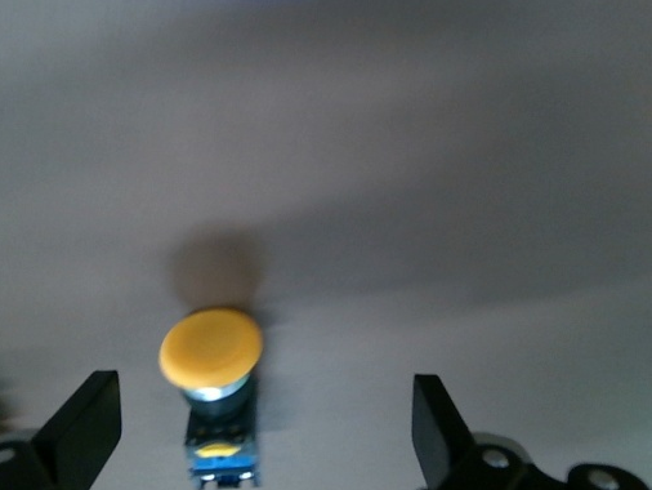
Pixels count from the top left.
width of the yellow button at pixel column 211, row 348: 0.04 metres
